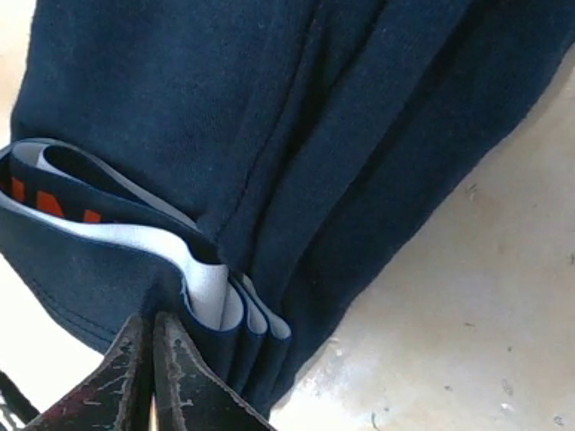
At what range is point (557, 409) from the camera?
0.409 feet

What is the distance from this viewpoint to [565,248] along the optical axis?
118mm

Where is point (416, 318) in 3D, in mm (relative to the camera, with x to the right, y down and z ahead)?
(25, 21, 134)

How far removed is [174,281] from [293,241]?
2.9 centimetres

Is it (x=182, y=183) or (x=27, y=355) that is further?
(x=27, y=355)

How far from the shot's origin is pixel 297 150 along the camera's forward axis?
11.8 cm

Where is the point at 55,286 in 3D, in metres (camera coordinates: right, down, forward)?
(-0.056, 0.017, 0.149)

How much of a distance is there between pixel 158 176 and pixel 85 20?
0.037 m

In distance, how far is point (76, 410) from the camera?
84 mm

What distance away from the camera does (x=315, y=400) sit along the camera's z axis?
0.151 metres

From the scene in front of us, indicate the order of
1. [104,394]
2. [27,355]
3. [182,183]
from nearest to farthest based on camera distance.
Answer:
[104,394], [182,183], [27,355]

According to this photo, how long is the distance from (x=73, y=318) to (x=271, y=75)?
0.080m

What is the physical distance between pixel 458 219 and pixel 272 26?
0.160ft

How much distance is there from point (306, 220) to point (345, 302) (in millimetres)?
22

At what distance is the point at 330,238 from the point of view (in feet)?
0.410

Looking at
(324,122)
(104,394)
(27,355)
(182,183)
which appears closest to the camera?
(104,394)

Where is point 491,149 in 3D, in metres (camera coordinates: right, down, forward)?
(0.033, -0.011, 0.116)

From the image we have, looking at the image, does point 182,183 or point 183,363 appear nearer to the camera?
point 183,363

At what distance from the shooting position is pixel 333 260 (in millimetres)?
127

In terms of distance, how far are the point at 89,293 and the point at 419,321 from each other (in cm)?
7.4

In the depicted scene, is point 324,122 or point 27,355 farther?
point 27,355

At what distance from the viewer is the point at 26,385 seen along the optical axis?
212mm

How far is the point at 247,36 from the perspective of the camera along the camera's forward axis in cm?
12.0
